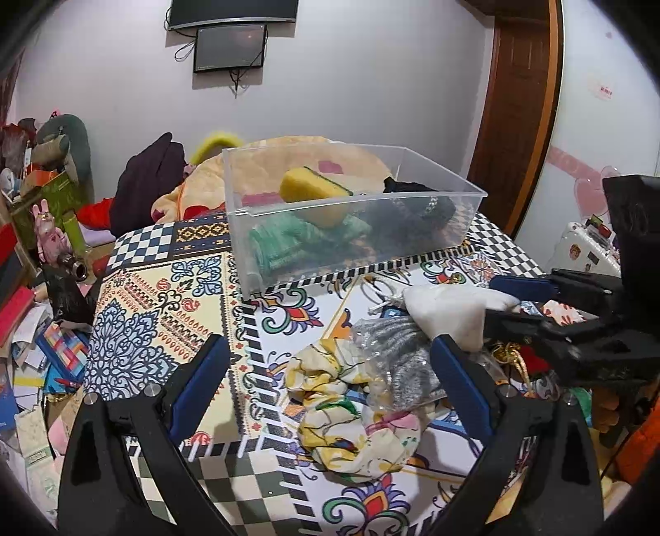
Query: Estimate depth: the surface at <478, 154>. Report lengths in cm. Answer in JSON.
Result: {"estimate_cm": 192.2}
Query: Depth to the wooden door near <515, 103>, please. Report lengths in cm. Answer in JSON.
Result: {"estimate_cm": 134.7}
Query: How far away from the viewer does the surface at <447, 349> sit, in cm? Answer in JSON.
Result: {"estimate_cm": 9.4}
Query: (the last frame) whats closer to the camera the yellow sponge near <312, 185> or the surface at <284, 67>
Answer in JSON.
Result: {"estimate": "yellow sponge near <312, 185>"}
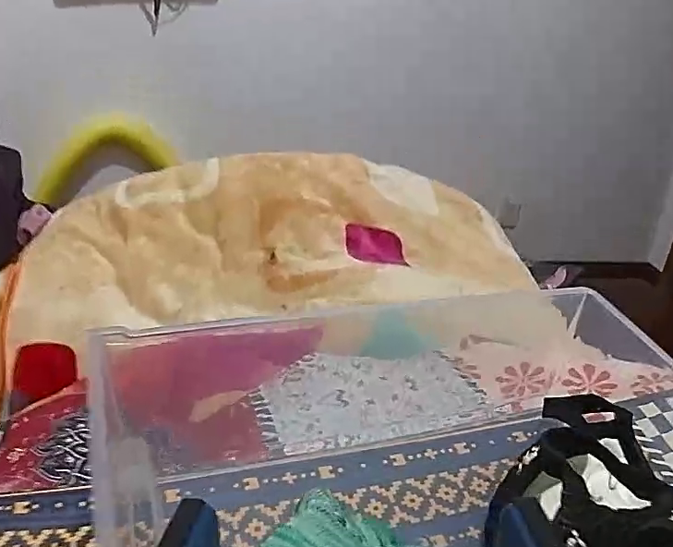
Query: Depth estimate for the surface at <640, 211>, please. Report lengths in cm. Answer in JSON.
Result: {"estimate_cm": 213.0}
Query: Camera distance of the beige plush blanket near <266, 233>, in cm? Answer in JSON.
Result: {"estimate_cm": 73.8}
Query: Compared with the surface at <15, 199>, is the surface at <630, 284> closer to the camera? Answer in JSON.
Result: {"estimate": false}
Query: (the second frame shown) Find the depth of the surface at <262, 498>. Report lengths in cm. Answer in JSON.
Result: {"estimate_cm": 23.7}
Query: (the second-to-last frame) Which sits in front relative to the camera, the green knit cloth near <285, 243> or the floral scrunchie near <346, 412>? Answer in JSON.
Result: {"estimate": "floral scrunchie"}
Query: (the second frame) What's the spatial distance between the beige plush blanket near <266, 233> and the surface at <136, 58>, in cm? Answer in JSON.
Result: {"estimate_cm": 88.0}
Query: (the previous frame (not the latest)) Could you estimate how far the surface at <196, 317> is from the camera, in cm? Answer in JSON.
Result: {"estimate_cm": 17.3}
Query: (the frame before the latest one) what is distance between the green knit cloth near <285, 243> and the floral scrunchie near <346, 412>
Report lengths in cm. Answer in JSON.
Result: {"estimate_cm": 11.5}
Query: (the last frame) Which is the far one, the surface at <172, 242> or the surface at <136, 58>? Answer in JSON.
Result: {"estimate": "surface at <136, 58>"}
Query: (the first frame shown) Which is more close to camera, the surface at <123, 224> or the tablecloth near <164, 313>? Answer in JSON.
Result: {"estimate": "tablecloth near <164, 313>"}
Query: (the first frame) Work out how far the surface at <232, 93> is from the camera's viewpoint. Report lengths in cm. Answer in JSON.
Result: {"estimate_cm": 114.1}
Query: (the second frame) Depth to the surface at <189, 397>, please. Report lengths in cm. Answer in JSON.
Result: {"estimate_cm": 23.3}
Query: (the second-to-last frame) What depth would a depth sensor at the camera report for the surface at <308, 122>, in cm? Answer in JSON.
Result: {"estimate_cm": 143.2}
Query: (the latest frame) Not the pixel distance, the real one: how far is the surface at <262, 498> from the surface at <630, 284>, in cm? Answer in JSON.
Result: {"estimate_cm": 237.9}
